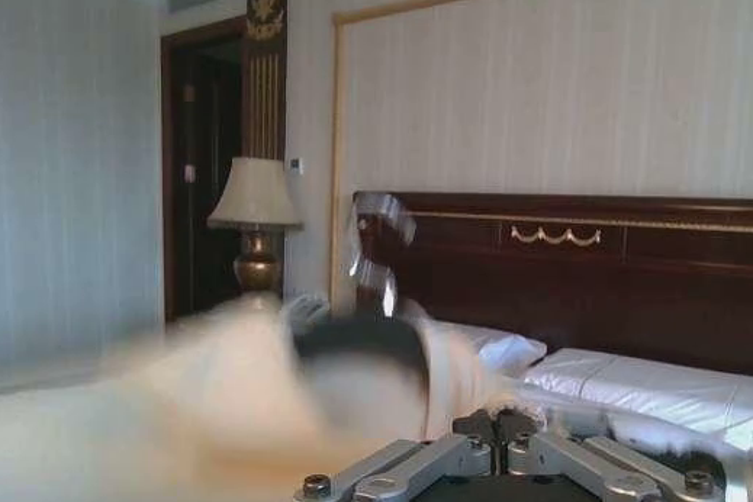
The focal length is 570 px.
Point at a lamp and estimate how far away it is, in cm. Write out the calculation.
Pixel: (257, 206)
Edges: (234, 269), (280, 161)
Size in the image = sqrt((280 - 234)^2 + (269 - 161)^2) = 117 px
Actual size ≈ 56.0 cm
Distance = focal length * actual size / size in the image = 570 * 56.0 / 117 = 272.8 cm
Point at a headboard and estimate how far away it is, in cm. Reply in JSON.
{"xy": [731, 286], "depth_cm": 175.2}
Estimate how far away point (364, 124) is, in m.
2.592
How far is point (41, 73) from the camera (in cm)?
302.4
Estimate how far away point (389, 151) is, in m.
2.526
